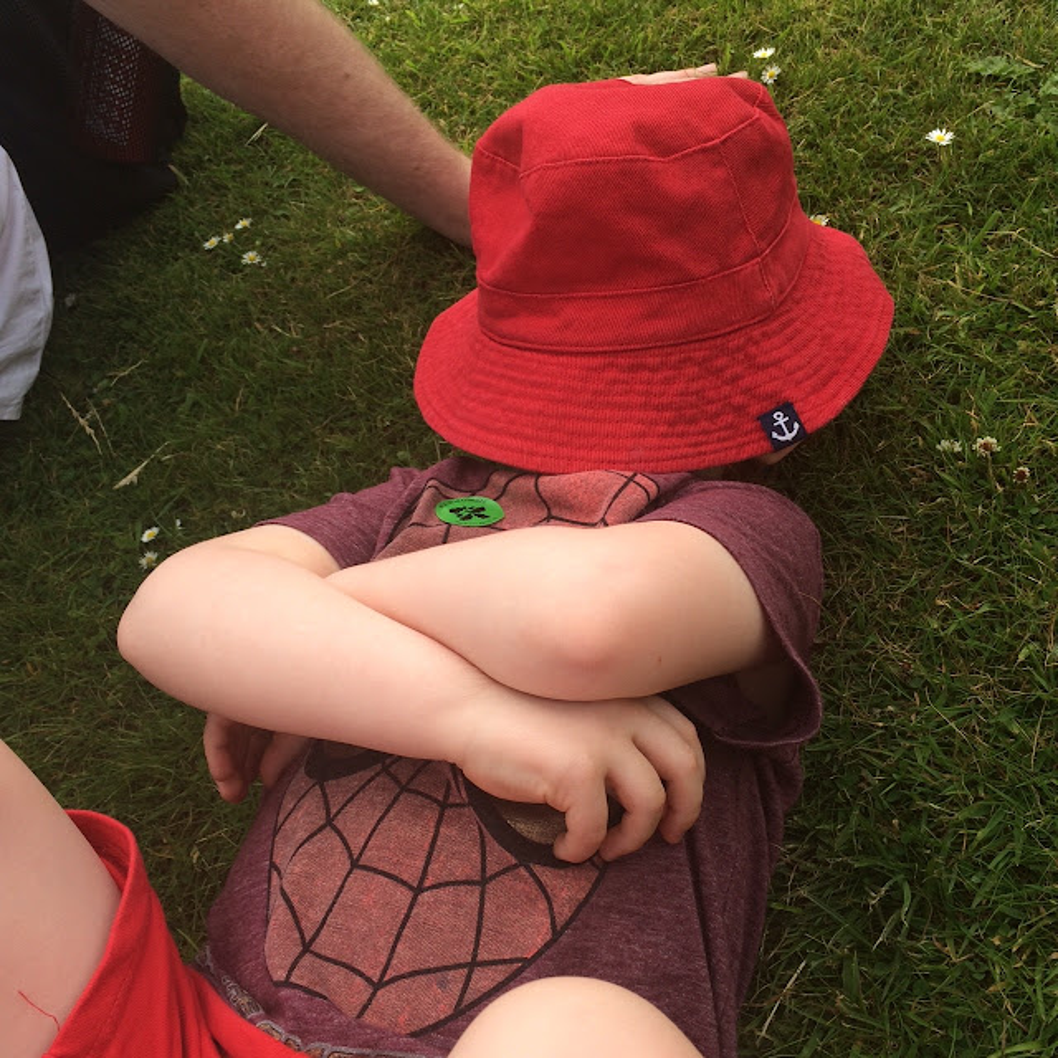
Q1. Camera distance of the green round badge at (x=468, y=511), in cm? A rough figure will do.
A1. 88 cm

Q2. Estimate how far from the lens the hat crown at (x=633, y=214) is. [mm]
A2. 831 mm

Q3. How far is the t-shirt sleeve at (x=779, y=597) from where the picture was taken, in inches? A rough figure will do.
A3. 31 in

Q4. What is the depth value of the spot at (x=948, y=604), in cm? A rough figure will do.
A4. 96 cm

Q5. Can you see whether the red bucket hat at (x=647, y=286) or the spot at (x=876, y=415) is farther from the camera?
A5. the spot at (x=876, y=415)

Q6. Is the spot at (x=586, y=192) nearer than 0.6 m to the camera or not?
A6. nope

